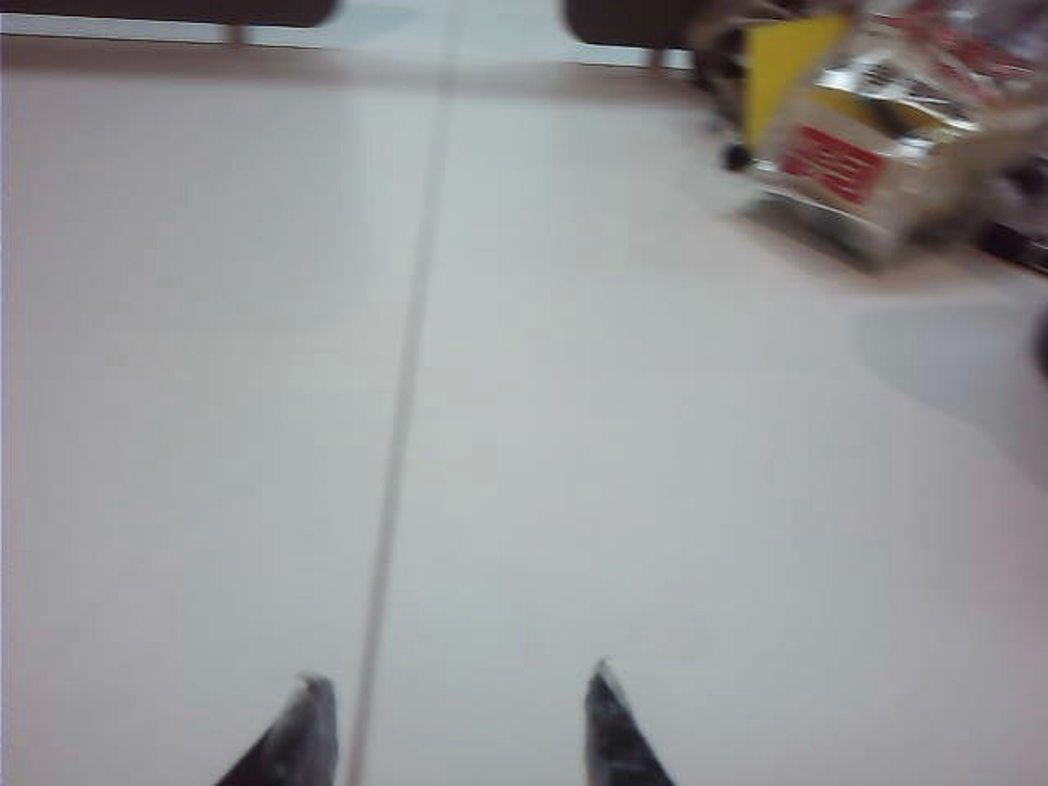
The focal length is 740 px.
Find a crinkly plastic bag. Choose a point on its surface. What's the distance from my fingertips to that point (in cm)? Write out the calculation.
Where the fingertips would meet: at (463, 680), depth ≈ 9.6 cm
Crinkly plastic bag: at (886, 148), depth ≈ 42.5 cm
Ahead = object depth - fingertip depth = 42.5 - 9.6 = 32.9 cm
Right of the fingertips ≈ 20.9 cm
Down from the fingertips ≈ -17.5 cm
Straight-line distance = √(ahead² + right² + down²) = √(32.9² + 20.9² + (-17.5)²) = 42.7 cm
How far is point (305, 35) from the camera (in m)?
0.76
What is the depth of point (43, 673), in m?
0.21
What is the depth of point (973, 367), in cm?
37.2
